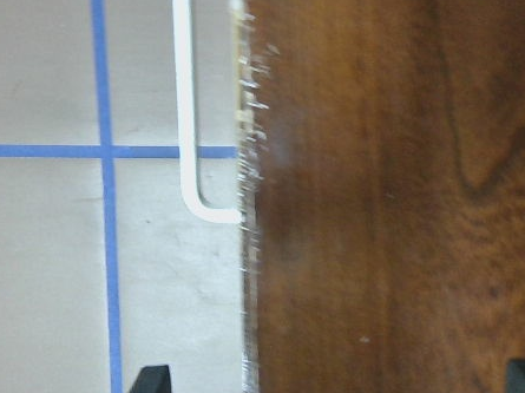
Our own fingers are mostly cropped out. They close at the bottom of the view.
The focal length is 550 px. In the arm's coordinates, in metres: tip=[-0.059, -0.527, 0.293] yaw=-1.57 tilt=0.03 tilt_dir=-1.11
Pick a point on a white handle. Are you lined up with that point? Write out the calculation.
White handle: pixel (188, 161)
Going straight down, the gripper lands at: (316, 284)
Offset right in the image ≈ -0.092 m
Offset up in the image ≈ 0.044 m
Image right, in the arm's axes = (cos(yaw), sin(yaw)) = (cos(-1.57), sin(-1.57)) = (0.001, -1.000)
Image up, in the arm's axes = (-sin(yaw), cos(yaw)) = (1.000, 0.001)
Move = offset right * image right + offset up * image up = -0.092 * (0.001, -1.000) + 0.044 * (1.000, 0.001) = (0.044, 0.092) m
New position = tip + move = (-0.059, -0.527) + (0.044, 0.092) = (-0.015, -0.435) m
Length of the move = sqrt(0.044^2 + 0.092^2) = 0.102 m
Lined up (within 0.02 m)? 0.102 >= 0.02, so no
